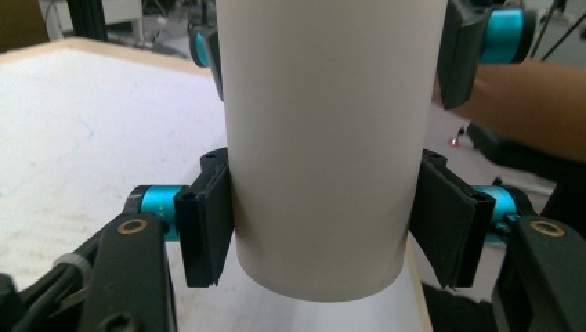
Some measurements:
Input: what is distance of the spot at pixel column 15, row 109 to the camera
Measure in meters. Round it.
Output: 0.31 m, roughly.
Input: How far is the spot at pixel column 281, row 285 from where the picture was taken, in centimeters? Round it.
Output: 9 cm or so.
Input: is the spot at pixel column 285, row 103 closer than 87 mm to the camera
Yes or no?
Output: Yes
